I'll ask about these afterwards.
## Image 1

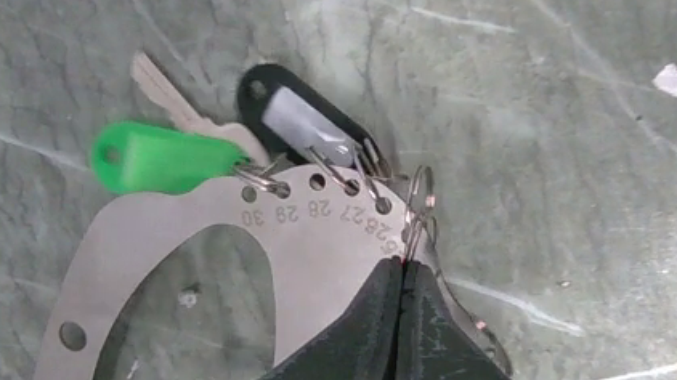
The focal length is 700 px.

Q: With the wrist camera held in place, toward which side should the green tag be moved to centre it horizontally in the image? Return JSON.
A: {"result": "right"}
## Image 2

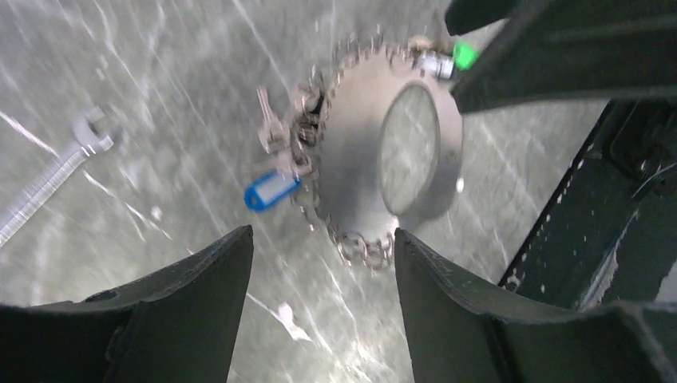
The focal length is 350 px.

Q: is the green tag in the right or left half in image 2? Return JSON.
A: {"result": "right"}
